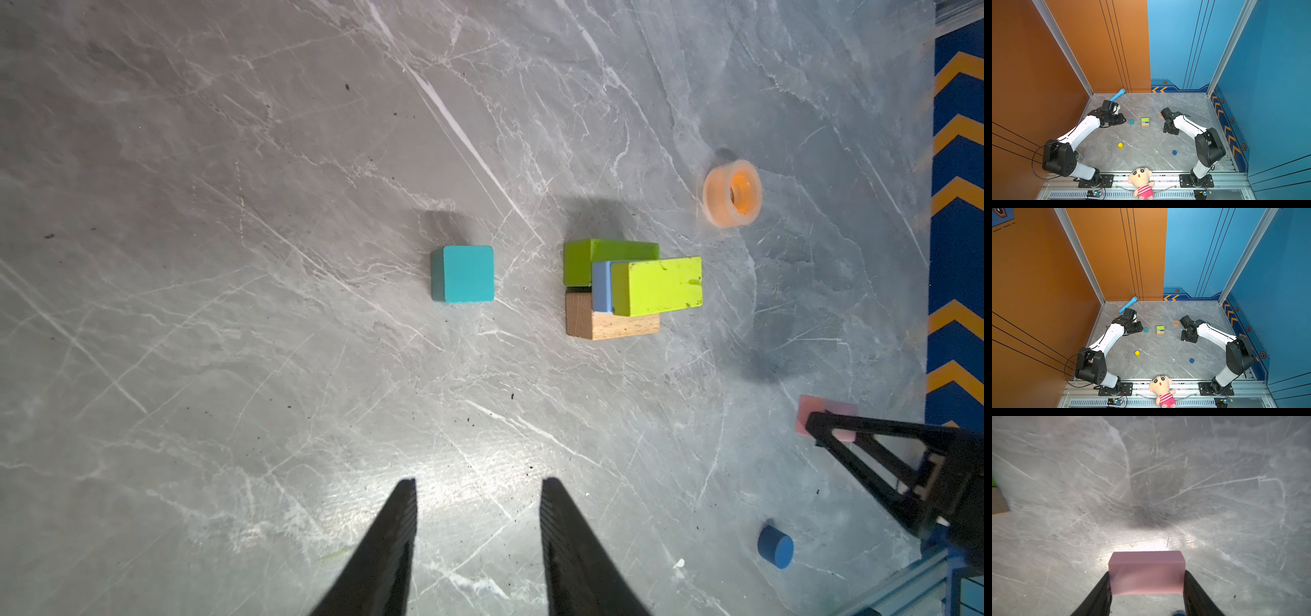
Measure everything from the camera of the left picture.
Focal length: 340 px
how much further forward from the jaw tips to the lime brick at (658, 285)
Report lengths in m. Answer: 0.125 m
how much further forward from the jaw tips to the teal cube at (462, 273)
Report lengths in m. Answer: 0.117 m
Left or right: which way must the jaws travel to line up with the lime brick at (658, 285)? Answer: right
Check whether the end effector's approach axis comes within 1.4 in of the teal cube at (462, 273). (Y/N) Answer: Y
